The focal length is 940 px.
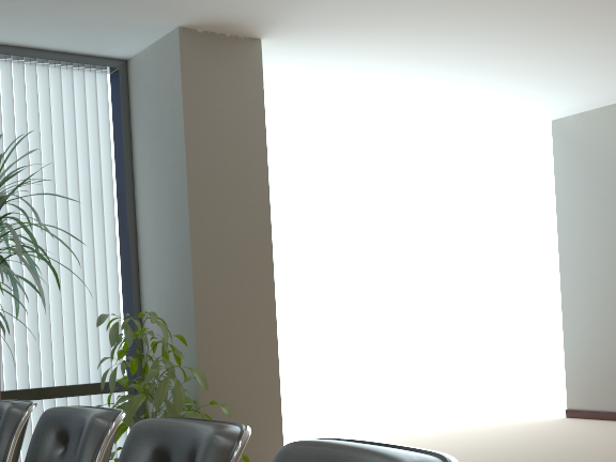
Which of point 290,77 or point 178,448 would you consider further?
point 290,77

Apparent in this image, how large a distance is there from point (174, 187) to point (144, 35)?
1.01 meters

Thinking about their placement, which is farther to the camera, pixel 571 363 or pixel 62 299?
pixel 571 363

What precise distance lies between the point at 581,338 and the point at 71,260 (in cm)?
512

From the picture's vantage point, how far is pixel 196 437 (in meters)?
2.48

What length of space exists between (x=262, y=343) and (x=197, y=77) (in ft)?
5.83

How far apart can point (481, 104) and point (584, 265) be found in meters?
1.94

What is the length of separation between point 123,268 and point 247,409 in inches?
57.2

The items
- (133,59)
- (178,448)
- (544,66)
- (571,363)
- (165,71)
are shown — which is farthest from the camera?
(571,363)

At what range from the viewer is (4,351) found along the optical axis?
6.36 meters

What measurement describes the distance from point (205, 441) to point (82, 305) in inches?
177

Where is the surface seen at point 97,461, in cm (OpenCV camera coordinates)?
(-66, 73, 297)

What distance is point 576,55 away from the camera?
7216mm

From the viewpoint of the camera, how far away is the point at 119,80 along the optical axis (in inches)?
272

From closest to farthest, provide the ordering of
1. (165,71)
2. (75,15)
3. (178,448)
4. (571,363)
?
(178,448)
(75,15)
(165,71)
(571,363)

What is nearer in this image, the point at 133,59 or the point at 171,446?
the point at 171,446

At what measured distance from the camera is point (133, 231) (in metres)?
6.81

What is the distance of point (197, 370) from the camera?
5.56m

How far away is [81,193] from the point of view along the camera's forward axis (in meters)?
6.78

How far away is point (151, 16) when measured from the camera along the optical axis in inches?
237

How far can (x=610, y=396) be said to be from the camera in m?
8.88

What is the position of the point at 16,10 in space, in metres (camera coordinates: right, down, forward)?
(-1.70, -1.28, 5.84)

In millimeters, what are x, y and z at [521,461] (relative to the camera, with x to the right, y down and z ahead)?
(1574, 1700, 6759)
